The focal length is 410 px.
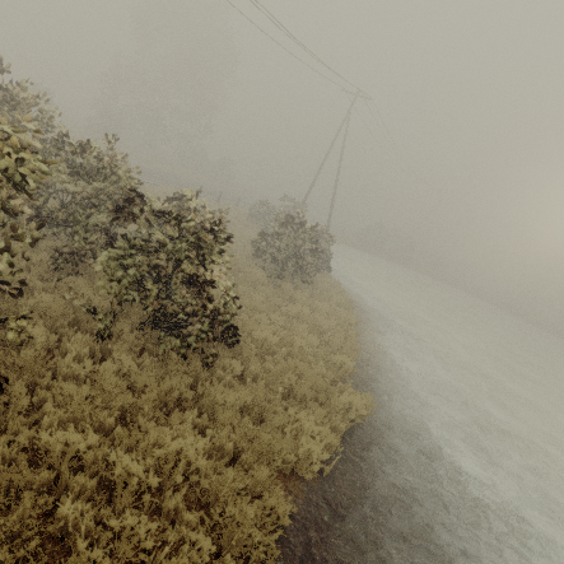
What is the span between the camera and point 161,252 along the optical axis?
22.0 ft

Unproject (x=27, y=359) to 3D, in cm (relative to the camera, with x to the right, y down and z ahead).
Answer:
(-349, 106, 537)

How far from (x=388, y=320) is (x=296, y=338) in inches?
420

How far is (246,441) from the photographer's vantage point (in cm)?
607

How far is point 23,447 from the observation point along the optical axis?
4.73 metres

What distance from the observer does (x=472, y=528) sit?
24.2 feet

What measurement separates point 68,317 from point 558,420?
59.6 ft

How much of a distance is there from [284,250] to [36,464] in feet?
42.7

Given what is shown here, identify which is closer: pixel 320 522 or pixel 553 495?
pixel 320 522

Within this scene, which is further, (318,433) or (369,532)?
(318,433)

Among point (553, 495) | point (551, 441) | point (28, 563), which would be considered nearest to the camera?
point (28, 563)

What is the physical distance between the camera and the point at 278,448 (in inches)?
233

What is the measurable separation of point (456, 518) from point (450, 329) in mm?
19807

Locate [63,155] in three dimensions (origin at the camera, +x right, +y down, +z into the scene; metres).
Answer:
(-4.75, -2.72, 8.49)

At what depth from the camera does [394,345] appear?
16.1 metres

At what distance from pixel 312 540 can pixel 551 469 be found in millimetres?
9537

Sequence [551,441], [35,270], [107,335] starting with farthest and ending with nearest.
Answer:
[551,441] > [35,270] > [107,335]

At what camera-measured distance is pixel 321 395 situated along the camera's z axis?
9005 mm

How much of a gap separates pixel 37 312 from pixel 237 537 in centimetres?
489

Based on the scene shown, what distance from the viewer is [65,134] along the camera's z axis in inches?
345

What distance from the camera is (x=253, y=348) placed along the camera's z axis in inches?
367
